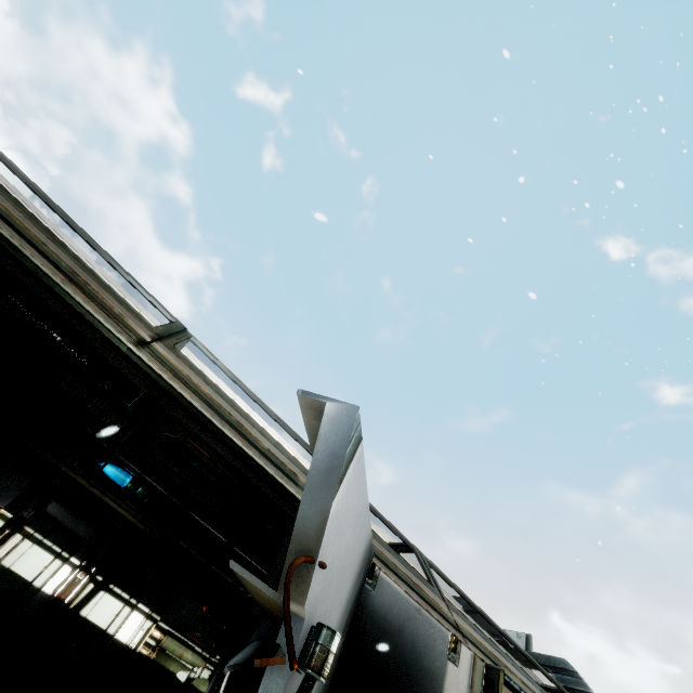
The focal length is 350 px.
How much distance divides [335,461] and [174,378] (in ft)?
4.61

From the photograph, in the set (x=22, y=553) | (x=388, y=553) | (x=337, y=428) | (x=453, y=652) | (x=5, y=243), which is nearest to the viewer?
(x=337, y=428)

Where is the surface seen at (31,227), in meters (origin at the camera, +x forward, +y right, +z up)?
(2.26, -2.05, 0.77)

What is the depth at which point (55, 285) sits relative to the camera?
1.93 metres

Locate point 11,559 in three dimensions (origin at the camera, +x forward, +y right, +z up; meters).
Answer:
(6.84, -6.62, -4.20)

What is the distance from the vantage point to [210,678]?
8.27m

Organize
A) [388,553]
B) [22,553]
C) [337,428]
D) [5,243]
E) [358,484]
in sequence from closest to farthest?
[337,428], [358,484], [5,243], [388,553], [22,553]

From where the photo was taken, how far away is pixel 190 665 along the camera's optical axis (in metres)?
8.12

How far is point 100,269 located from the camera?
4.89m

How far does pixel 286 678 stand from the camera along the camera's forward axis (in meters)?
1.28

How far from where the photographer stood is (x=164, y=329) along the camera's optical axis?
9.20ft

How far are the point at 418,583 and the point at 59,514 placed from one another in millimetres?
8242

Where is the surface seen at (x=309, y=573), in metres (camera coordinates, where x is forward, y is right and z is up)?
(1.35, -0.15, -0.88)

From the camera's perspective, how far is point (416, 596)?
289 centimetres

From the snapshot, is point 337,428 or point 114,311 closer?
point 337,428

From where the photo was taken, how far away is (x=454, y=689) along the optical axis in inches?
98.9

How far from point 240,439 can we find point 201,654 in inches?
369

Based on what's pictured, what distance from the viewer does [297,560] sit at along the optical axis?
125cm

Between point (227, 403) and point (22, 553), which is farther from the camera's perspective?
point (22, 553)

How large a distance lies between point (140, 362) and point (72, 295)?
502 mm

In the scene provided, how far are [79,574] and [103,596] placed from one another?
2.51 feet

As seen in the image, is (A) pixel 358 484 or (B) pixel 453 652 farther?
(B) pixel 453 652

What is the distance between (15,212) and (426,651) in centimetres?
408
